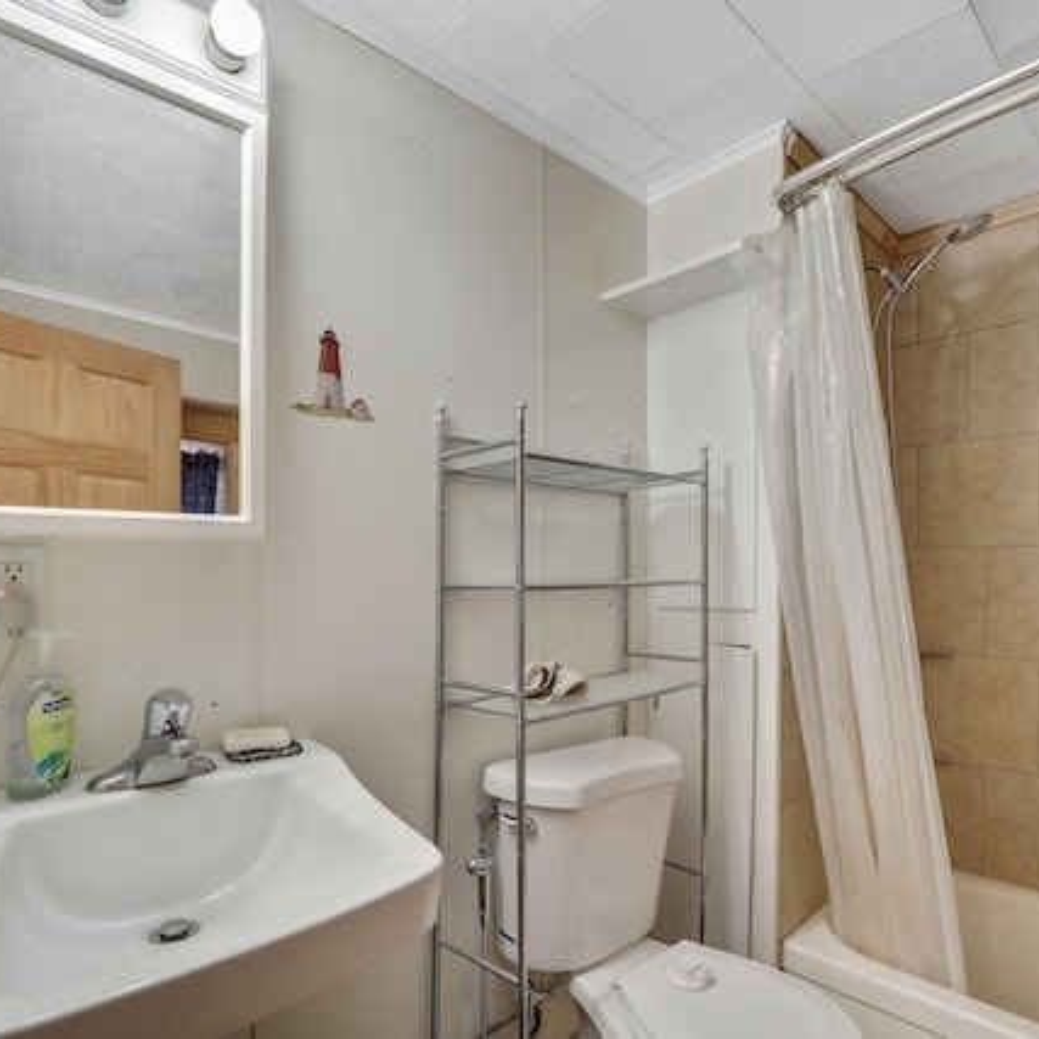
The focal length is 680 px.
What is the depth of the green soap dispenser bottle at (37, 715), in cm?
89.7
